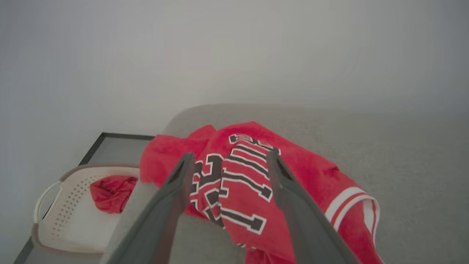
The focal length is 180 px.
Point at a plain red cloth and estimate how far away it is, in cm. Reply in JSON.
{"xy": [110, 192], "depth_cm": 52.2}
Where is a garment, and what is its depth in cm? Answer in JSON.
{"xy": [311, 176], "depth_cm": 20.4}
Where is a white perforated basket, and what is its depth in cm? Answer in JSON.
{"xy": [66, 220], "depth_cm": 49.7}
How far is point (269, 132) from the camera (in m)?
0.25
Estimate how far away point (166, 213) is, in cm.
6.7
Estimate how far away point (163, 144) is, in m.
0.30
